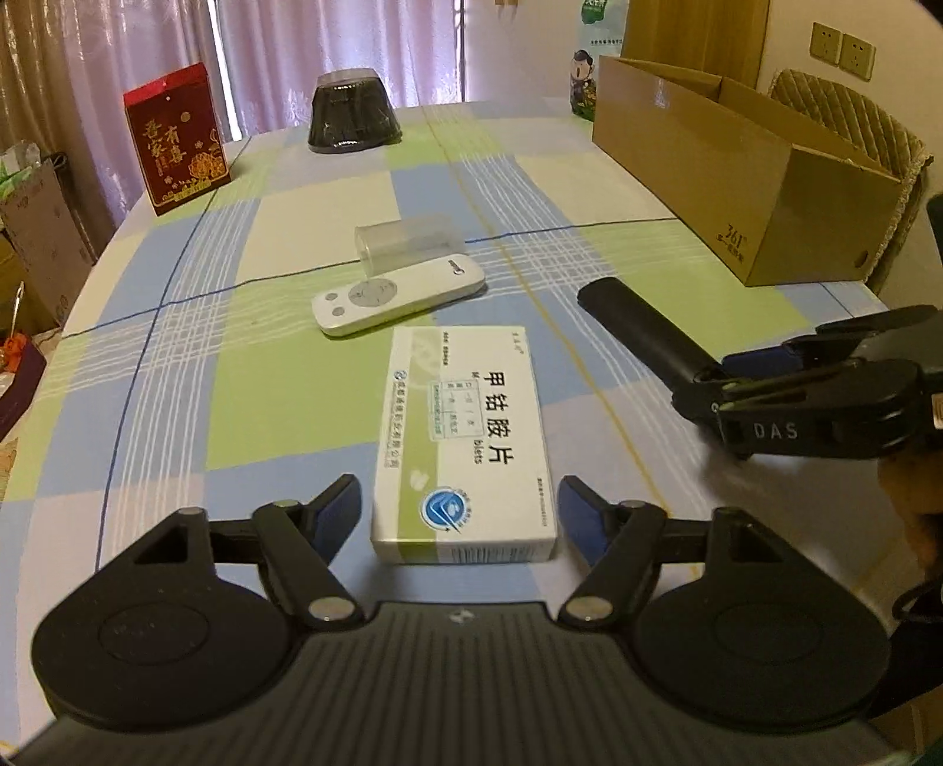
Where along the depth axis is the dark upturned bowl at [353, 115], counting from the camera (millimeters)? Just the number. 472
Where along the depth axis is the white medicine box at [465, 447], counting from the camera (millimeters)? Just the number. 181
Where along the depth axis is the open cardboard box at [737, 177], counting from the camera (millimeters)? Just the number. 276
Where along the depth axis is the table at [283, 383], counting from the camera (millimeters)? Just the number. 241
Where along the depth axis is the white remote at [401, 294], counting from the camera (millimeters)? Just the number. 273
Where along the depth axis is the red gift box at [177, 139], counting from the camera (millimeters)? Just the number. 370
